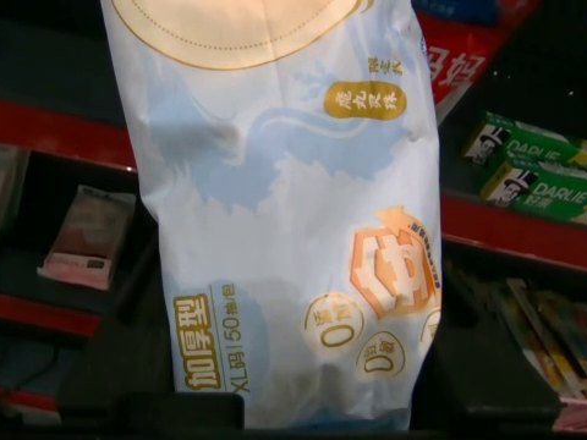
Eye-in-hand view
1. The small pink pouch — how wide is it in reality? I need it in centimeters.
11.5
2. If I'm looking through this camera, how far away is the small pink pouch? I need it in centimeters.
73.1
